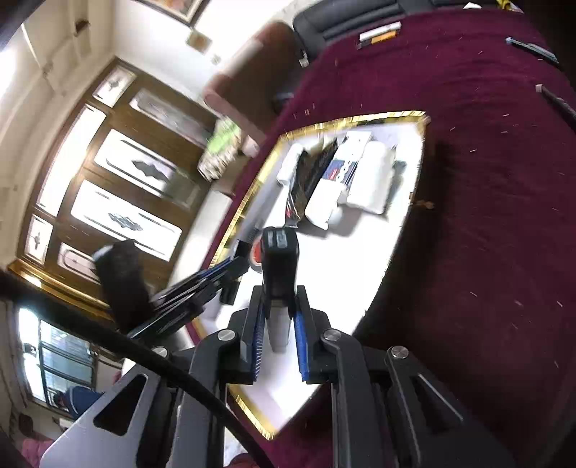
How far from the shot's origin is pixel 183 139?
263.9cm

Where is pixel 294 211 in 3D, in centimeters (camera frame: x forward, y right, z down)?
(25.1, 2.0, -2.8)

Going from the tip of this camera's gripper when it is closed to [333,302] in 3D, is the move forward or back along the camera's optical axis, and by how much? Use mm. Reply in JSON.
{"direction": "forward", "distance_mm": 69}

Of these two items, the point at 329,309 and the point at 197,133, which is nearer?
the point at 329,309

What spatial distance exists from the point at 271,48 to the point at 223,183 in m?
1.039

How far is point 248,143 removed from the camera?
63.08 inches

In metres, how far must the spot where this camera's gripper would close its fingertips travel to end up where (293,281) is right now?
0.039

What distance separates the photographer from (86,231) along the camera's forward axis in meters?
2.048

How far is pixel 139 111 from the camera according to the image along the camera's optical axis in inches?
85.92

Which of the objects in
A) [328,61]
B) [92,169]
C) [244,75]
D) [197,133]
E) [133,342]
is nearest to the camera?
[133,342]

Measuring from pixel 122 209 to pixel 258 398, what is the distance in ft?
9.509

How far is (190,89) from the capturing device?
2.435 meters

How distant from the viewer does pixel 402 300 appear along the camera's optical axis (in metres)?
0.153

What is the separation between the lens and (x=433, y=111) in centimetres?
18.3

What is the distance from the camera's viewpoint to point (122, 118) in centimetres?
206.6

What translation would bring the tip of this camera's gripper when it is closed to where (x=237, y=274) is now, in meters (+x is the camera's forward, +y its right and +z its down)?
(0.086, -0.040, 0.002)

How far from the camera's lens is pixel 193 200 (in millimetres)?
2848

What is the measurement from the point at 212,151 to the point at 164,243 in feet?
4.535

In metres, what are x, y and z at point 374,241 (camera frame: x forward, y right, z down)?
(0.189, 0.089, 0.005)

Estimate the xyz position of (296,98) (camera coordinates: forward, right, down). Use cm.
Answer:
(46.7, 4.7, -33.8)

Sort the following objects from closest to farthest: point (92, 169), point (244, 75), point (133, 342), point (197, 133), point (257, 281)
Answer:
point (133, 342)
point (257, 281)
point (244, 75)
point (92, 169)
point (197, 133)

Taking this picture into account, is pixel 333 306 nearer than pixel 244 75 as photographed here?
Yes

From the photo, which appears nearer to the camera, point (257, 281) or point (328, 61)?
point (257, 281)

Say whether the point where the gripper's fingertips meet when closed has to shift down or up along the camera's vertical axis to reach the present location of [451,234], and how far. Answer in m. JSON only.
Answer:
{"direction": "up", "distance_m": 0.037}

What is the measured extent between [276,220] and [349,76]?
330 mm

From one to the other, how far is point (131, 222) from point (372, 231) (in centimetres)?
294.3

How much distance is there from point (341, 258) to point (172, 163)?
2.974 m
